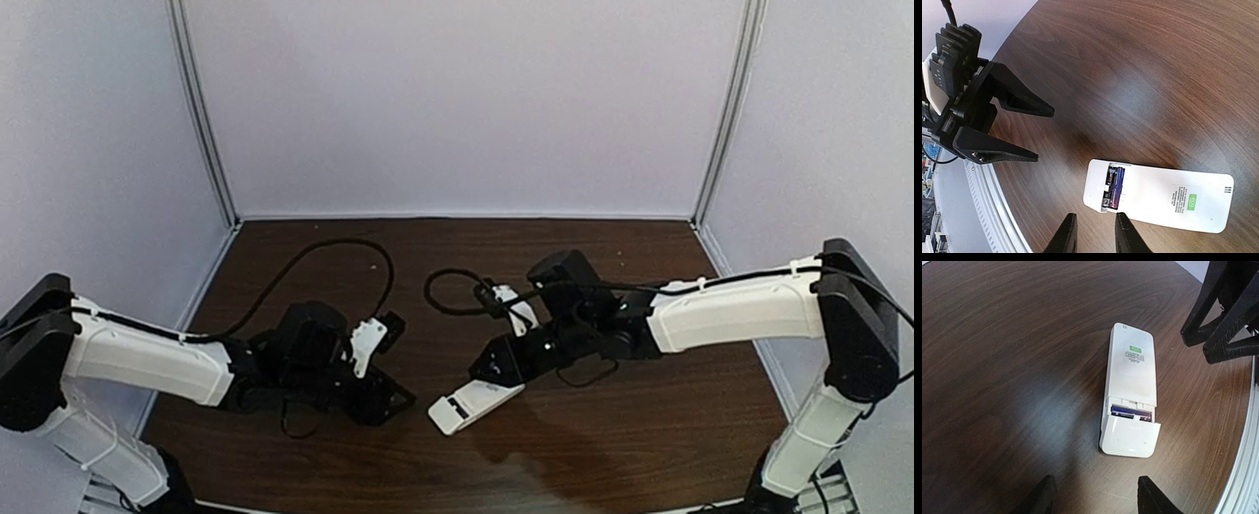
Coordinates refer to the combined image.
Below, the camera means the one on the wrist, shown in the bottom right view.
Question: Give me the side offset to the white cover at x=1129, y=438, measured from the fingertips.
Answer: right: 0.030m

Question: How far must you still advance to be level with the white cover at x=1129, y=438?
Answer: about 0.061m

